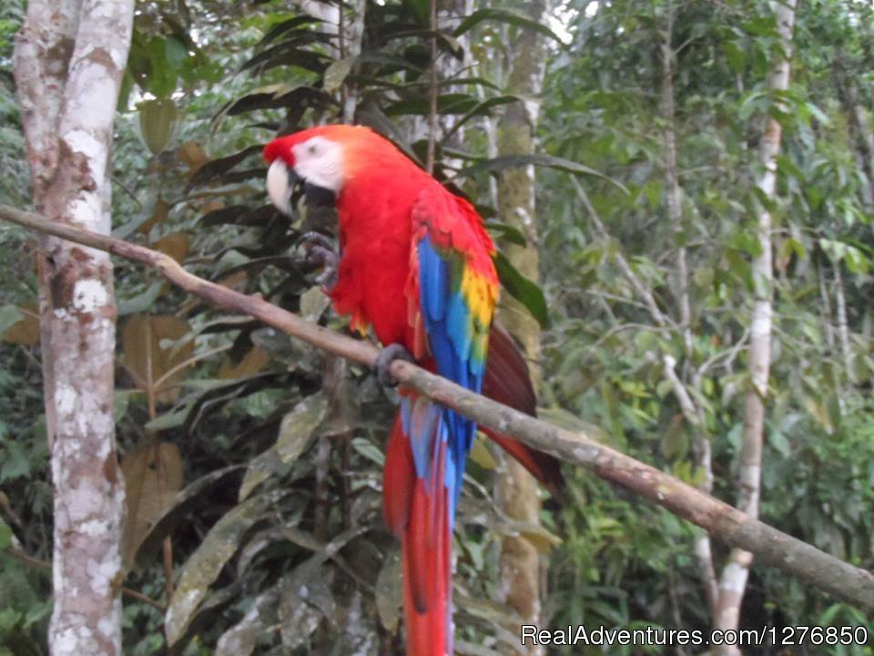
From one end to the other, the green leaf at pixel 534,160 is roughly 0.23 m.
